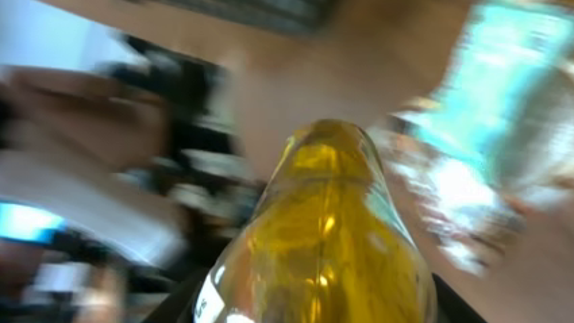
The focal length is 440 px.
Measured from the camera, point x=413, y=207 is 0.407 meters away.
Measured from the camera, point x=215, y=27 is 1.029 meters away.
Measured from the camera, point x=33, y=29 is 3.415 meters away.
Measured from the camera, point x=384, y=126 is 0.476 meters away.
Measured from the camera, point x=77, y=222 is 0.474 meters away.
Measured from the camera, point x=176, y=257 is 0.525 meters away.
